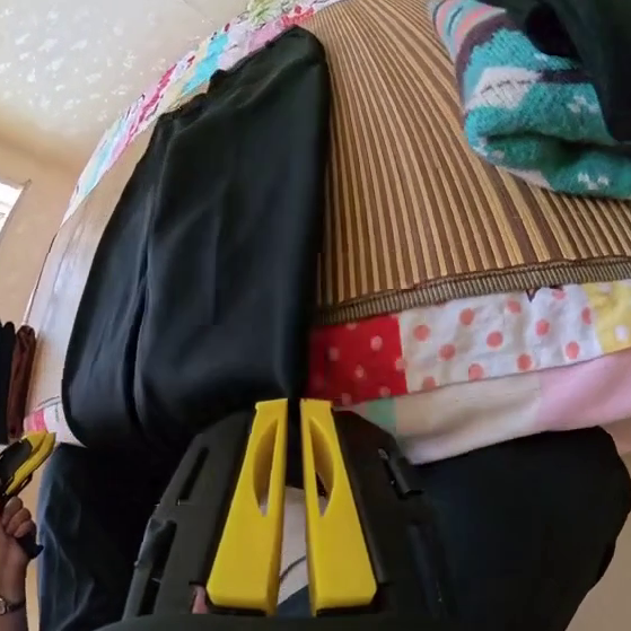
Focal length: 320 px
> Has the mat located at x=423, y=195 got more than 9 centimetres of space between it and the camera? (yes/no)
Yes
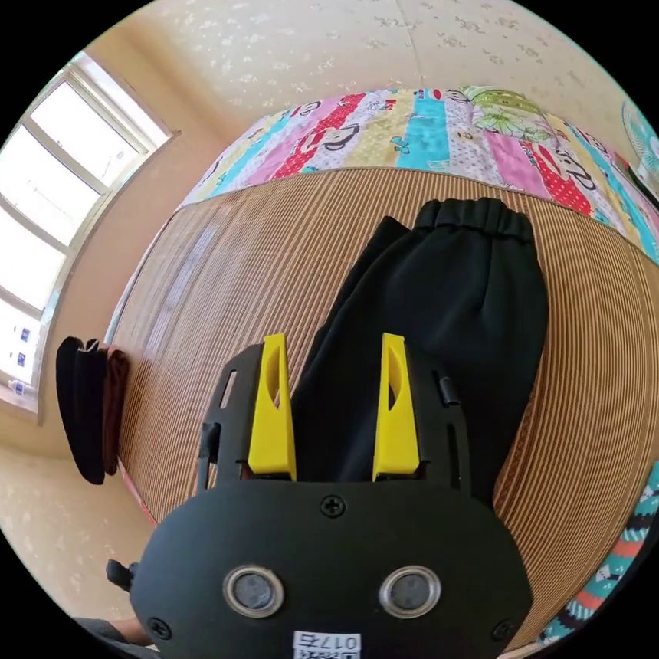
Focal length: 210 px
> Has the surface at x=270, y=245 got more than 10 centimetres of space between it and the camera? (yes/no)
Yes
